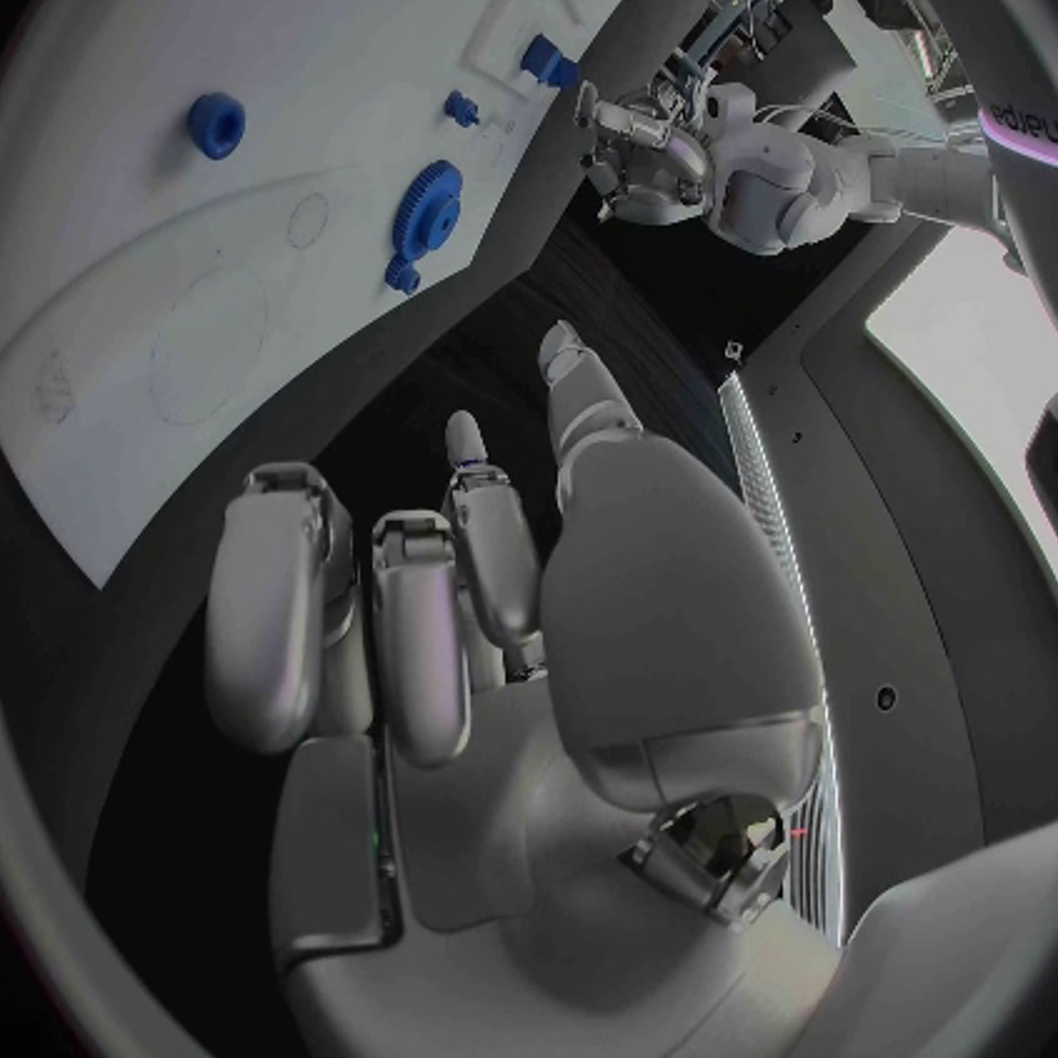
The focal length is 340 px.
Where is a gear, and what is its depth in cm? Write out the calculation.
Position in the image: (426, 211)
Opposite edges: (398, 288), (448, 162)
Span in pixels = √((448 - 398)² + (288 - 162)²) = 136 px
Physical span ≈ 7.6 cm
Distance = focal length × physical span / span in pixels = 340 × 7.6 / 136 = 19.0 cm
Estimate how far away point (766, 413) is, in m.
2.32
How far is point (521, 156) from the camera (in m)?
0.27
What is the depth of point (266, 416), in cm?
17.0
